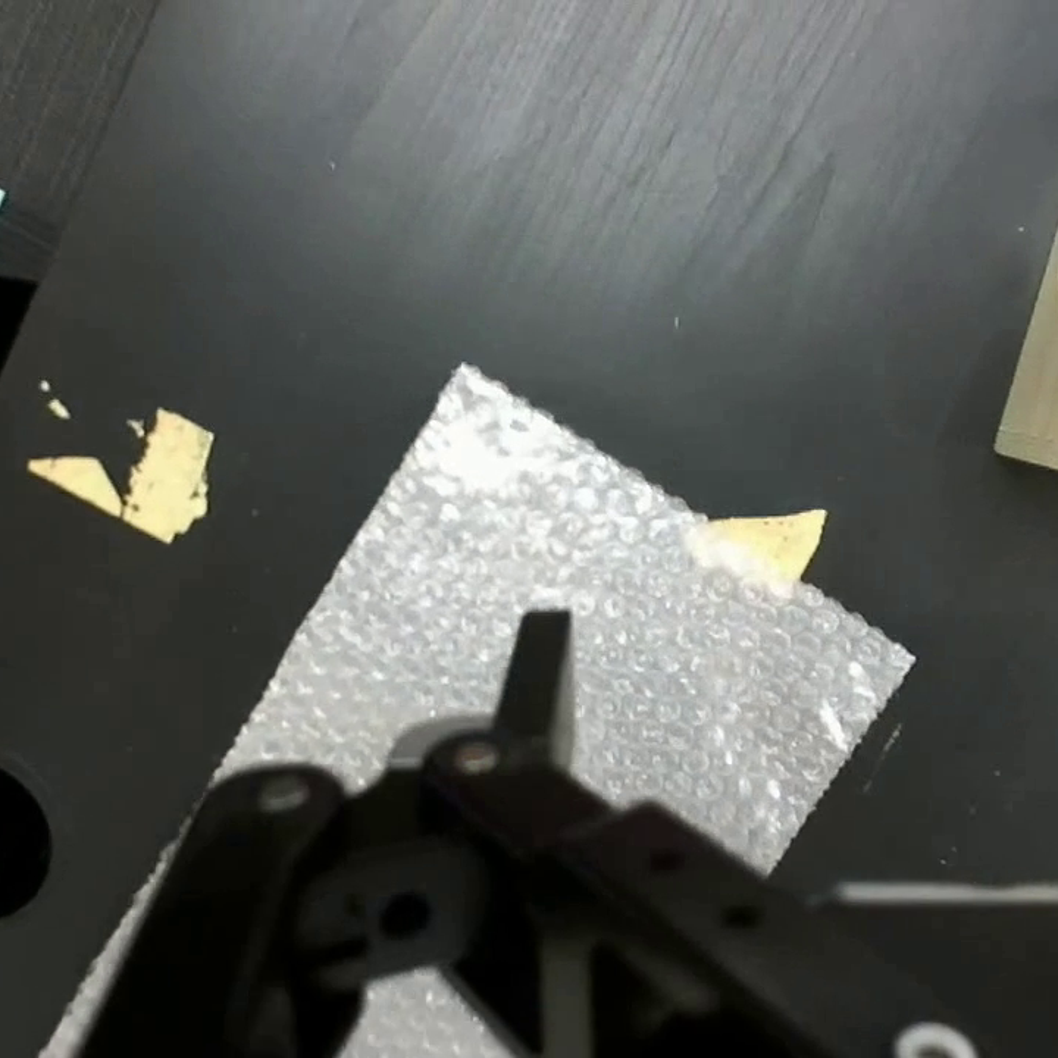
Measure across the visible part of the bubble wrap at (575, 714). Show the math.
Real span ~ 21.5 cm
Endpoints: (338, 566), (786, 846)
Span in pixels = sqrt((786 - 338)**2 + (846 - 566)**2) = 528 px
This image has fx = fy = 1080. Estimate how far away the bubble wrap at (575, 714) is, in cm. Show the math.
Depth = focal length * real span / span in pixels = 1080 * 21.5 / 528 = 44.0 cm
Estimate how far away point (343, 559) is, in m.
0.438
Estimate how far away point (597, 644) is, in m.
0.436
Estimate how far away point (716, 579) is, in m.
0.432
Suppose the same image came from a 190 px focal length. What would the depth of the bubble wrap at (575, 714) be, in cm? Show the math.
Depth = focal length * real span / span in pixels = 190 * 21.5 / 528 = 7.7 cm
